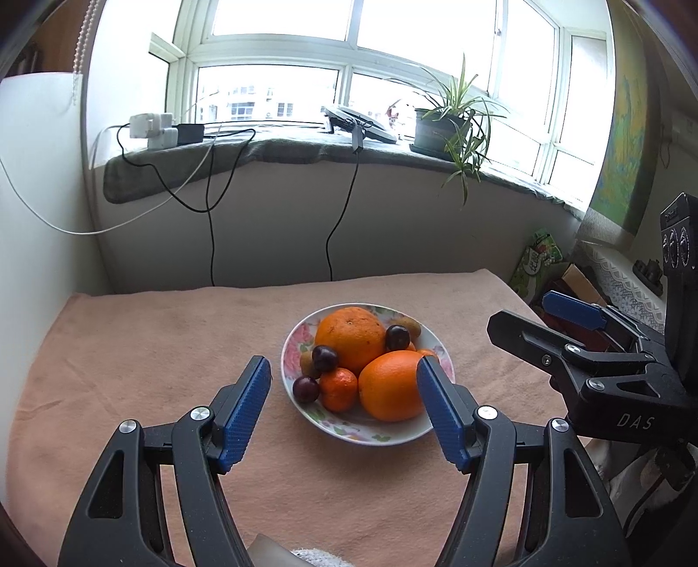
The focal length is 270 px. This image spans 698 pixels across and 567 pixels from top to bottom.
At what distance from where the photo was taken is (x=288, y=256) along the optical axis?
0.52 m

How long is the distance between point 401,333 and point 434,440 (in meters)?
0.11

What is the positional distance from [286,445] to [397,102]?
1391mm

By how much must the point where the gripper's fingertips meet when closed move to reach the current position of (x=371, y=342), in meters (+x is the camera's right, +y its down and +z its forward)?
(0.026, 0.015, 0.119)

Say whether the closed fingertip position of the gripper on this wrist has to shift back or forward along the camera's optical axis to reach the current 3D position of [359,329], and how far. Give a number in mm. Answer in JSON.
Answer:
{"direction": "forward", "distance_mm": 122}

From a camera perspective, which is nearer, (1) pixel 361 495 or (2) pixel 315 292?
(1) pixel 361 495

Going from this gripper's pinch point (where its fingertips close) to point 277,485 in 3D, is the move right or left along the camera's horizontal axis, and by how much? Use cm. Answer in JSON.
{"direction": "left", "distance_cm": 5.4}

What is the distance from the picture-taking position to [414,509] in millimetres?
162

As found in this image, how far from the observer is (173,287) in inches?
18.90

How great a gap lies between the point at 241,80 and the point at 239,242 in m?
0.95

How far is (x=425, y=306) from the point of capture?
1.303 feet

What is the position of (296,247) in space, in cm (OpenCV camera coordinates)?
(-9.2, -8.3, 51.7)

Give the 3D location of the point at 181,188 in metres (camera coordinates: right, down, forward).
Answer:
(-0.284, -0.178, 0.382)

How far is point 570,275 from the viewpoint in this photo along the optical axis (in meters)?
0.62

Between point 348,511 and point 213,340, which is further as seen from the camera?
point 213,340

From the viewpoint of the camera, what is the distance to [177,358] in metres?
0.26

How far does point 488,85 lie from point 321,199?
152.7cm

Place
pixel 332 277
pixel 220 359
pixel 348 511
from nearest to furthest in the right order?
pixel 348 511, pixel 220 359, pixel 332 277

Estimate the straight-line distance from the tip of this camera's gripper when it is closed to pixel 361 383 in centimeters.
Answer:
10.4

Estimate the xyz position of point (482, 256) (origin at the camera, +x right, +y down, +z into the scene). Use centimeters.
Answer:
(41.0, -9.8, 71.5)

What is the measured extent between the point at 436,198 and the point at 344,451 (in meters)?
0.53

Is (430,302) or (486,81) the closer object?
(430,302)

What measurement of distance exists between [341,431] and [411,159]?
498 mm

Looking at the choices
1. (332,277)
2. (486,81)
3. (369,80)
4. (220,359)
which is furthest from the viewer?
(486,81)

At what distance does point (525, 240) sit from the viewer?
0.74m

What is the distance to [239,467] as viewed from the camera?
0.587ft

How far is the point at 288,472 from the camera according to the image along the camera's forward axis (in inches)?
7.26
